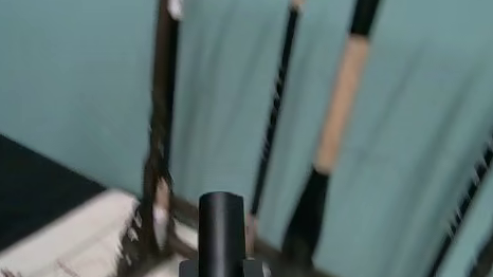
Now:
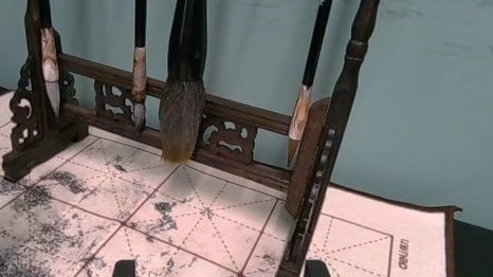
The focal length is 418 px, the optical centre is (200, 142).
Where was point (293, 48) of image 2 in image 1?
[397, 208]
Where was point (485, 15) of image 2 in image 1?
out of view
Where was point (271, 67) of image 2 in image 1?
[371, 221]
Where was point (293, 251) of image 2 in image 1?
out of view
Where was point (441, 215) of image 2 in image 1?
out of view
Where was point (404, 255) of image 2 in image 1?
out of view
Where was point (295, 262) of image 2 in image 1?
out of view
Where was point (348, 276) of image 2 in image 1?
out of view
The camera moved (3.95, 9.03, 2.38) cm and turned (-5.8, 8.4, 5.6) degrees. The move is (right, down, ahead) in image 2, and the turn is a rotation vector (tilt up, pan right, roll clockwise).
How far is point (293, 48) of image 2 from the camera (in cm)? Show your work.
Same point in image 1: (397, 208)
Lens distortion: small
With the camera's turn undone = (397, 208) rotated by (5.8, -8.4, -5.6) degrees = (328, 147)
Parallax in y = 147 - 48 = 99 px
Pixels from centre = 147 - 142 = 5 px
Depth = (focal length · move down - pixels from centre · move ahead) / parallax = (418 · 9.03 - 5 · 2.38) / 99 = (3774.54 - 11.9) / 99 = 3762.64 / 99 = 38.0 cm
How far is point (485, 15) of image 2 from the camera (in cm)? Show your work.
Same point in image 1: out of view, so can't triangulate
Estimated depth ≈ 30.8 cm
